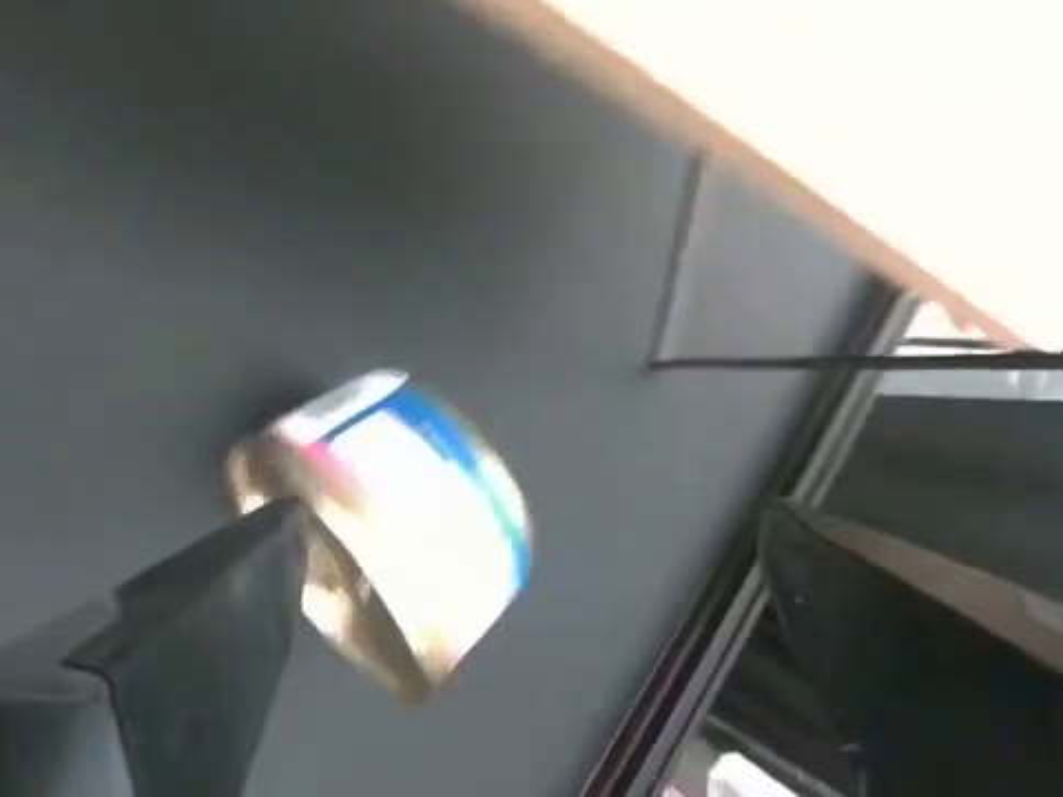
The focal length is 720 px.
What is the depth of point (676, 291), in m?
0.32
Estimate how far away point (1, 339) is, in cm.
19.0
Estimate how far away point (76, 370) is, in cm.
20.0
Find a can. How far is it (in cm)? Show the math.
Position in the image: (393, 468)
Opposite edges: (315, 400), (472, 644)
Apparent size = √((472 − 315)² + (644 − 400)²) = 290 px
Physical size ≈ 7.4 cm
Distance = focal length × physical size ÷ apparent size = 720 × 7.4 ÷ 290 = 18.4 cm
